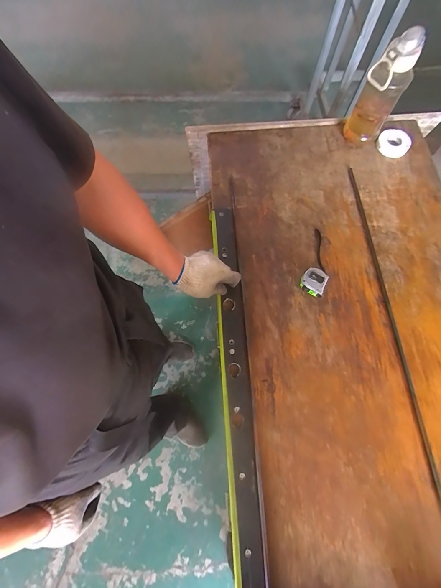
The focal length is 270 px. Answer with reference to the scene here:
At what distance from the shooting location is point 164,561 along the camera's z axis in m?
1.086

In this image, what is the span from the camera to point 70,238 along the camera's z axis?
0.236 m

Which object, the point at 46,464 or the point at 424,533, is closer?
the point at 46,464

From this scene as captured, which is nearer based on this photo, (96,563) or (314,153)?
(314,153)

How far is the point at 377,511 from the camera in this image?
20.02 inches

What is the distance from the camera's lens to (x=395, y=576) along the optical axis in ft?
1.564

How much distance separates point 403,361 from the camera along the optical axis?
601 mm

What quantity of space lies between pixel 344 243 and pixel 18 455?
72.0 centimetres

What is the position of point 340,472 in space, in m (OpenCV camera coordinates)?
(0.236, 0.351, 0.531)

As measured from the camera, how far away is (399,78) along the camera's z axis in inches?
24.11

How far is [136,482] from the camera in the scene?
46.29 inches

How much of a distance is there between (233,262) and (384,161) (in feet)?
1.772

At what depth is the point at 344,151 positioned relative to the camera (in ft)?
2.553

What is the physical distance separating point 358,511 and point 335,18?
2.042 m

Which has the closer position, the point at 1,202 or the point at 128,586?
the point at 1,202

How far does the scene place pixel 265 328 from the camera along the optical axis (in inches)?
24.75

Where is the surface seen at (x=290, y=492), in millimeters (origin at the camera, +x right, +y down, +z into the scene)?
(136, 384, 519)

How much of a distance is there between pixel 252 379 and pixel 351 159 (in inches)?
26.56

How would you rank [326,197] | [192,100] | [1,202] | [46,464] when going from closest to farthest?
1. [1,202]
2. [46,464]
3. [326,197]
4. [192,100]

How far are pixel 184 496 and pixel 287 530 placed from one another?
83.5 centimetres

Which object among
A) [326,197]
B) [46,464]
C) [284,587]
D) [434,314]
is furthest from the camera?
[326,197]

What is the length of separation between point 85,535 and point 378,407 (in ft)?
4.216

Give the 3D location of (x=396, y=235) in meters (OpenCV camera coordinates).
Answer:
(0.455, -0.150, 0.691)
